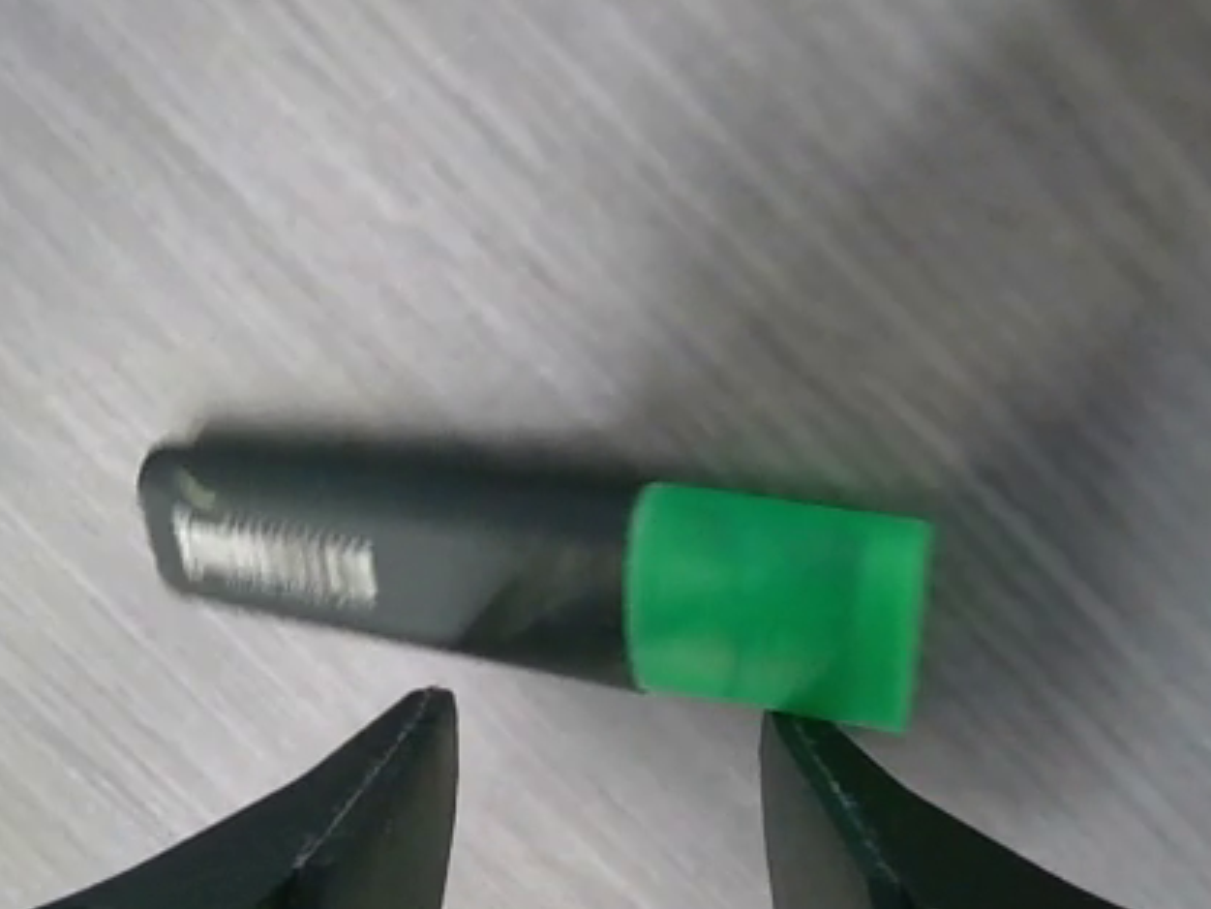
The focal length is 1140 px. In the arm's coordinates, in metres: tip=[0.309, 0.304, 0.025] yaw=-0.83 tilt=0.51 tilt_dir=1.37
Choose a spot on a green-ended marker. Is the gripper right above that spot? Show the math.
Green-ended marker: pixel (657, 588)
Going straight down, the gripper lands at: (626, 682)
Error right in the image ≈ 0.009 m
Error up in the image ≈ 0.024 m
Image right, in the arm's axes = (cos(yaw), sin(yaw)) = (cos(-0.83), sin(-0.83)) = (0.675, -0.738)
Image up, in the arm's axes = (-sin(yaw), cos(yaw)) = (0.738, 0.675)
Move = error right × image right + error up × image up = 0.009 × (0.675, -0.738) + 0.024 × (0.738, 0.675) = (0.024, 0.010) m
Target = tip + move = (0.309, 0.304) + (0.024, 0.010) = (0.333, 0.314) m
Length of the move = √(0.024² + 0.010²) = 0.026 m
Lined up (within 0.02 m)? 0.026 ≥ 0.02, so no
